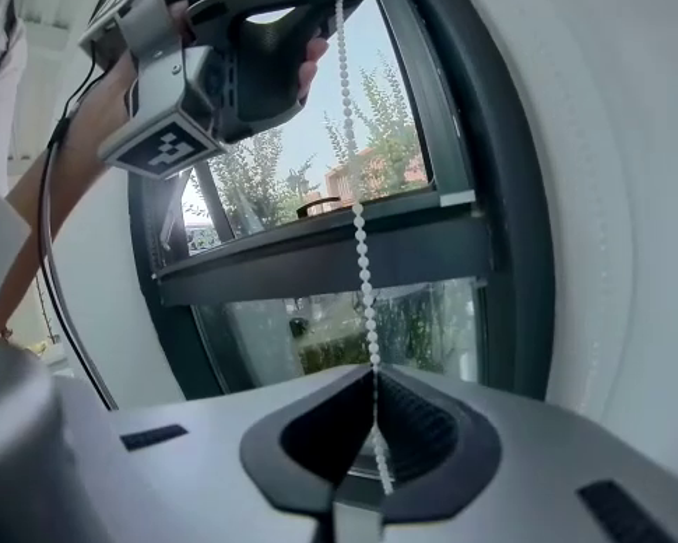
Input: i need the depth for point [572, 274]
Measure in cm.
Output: 8.9
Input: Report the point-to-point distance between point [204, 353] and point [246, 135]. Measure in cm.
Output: 65.7
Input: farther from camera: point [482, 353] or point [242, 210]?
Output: point [242, 210]
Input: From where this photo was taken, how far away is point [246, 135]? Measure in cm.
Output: 13.1
